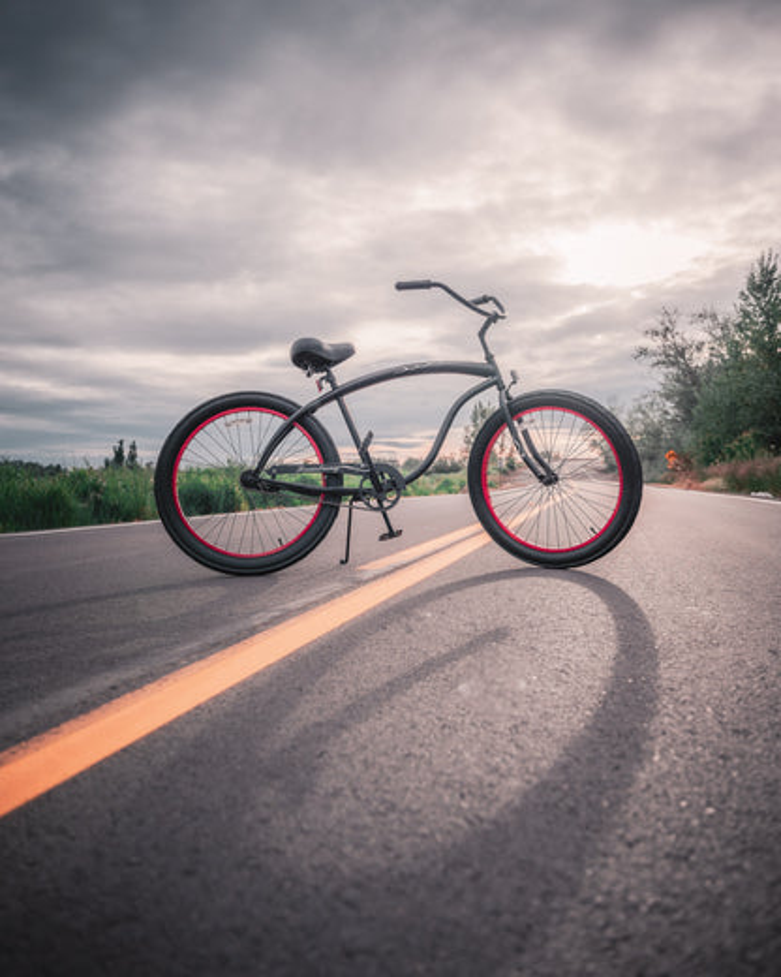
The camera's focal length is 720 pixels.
sensor-to-bicycle fork distance = 8.6 ft
the bicycle top tube seen at (383, 378) z-depth = 8.9 ft
the bicycle fork length estimate = 1.3 ft
object width the down tube seen at (447, 429) = 0.1 ft
distance from camera to the down tube seen at (447, 429) = 8.9 ft
the bicycle top tube seen at (383, 378) major axis length = 3.1 ft
